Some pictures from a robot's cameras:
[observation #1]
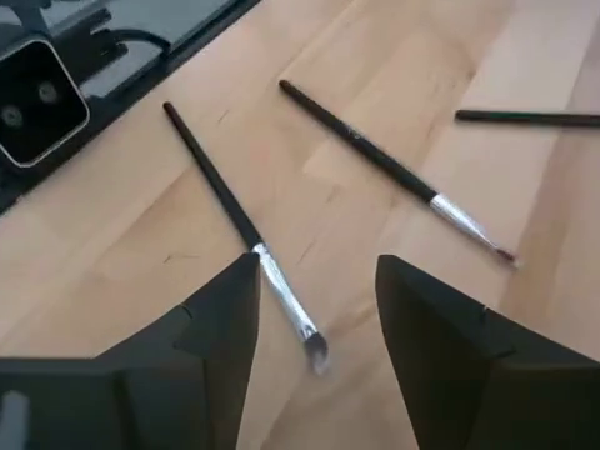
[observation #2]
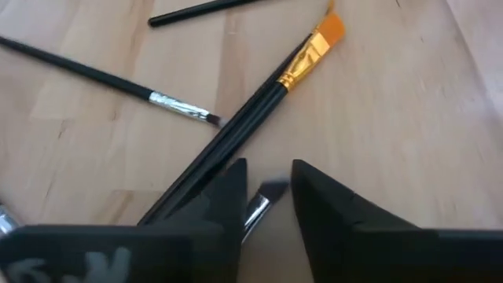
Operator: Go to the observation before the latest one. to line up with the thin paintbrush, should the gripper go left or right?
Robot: right
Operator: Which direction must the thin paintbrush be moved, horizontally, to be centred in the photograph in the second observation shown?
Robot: right
